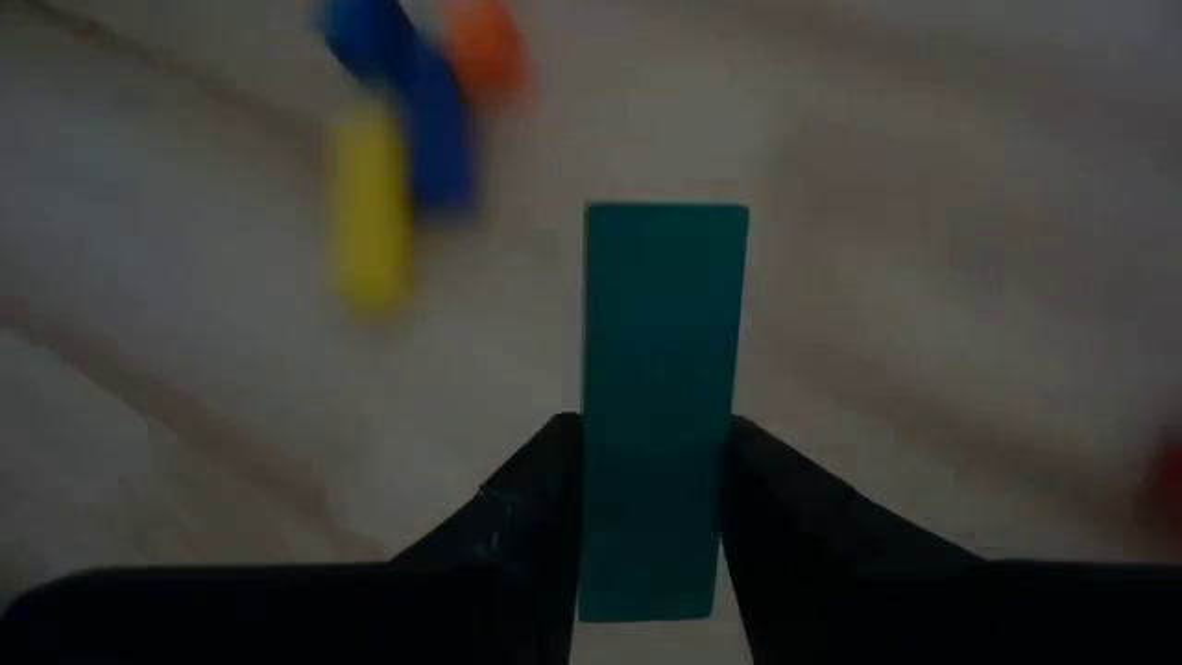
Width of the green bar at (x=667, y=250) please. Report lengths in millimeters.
roughly 23 millimeters
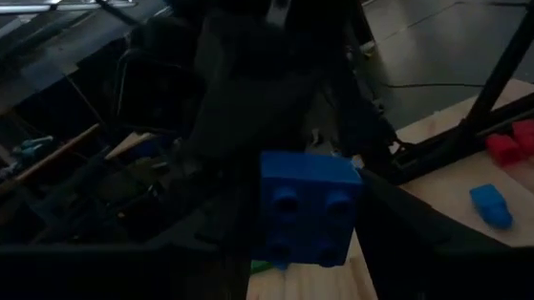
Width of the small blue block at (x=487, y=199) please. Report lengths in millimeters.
roughly 34 millimeters
